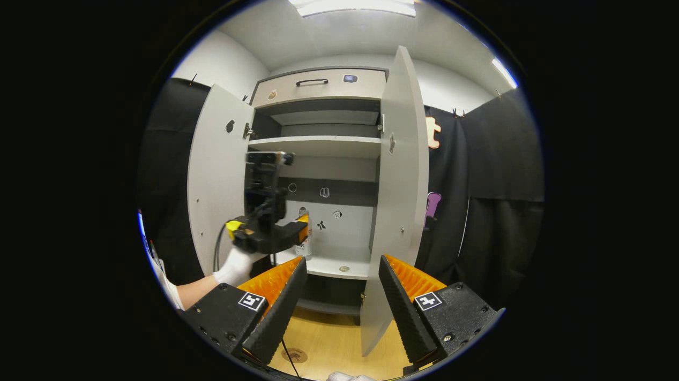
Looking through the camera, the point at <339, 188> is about 709 mm away.
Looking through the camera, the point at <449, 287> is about 64 mm away.
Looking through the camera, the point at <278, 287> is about 87 mm away.
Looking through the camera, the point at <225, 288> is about 62 mm away.
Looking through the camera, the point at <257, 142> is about 477 mm away.
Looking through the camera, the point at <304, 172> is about 729 mm away.
